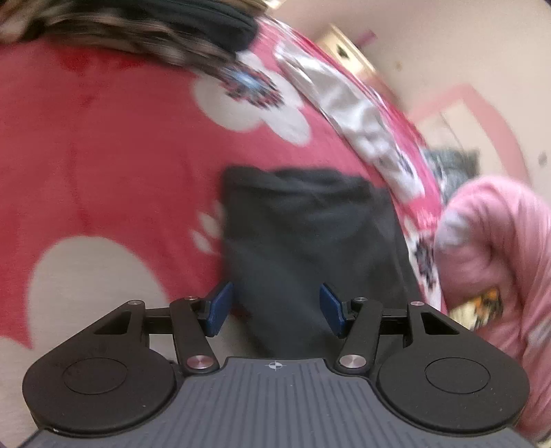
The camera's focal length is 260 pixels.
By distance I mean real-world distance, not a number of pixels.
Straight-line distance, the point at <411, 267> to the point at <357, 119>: 330 mm.
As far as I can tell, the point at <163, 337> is 141 mm from the camera.
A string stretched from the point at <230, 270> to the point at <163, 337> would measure 69 mm.
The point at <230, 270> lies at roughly 183 mm from the camera.
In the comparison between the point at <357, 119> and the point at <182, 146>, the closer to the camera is the point at <182, 146>.
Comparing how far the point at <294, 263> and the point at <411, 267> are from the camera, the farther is the point at <411, 267>.
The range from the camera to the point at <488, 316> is 401 mm.
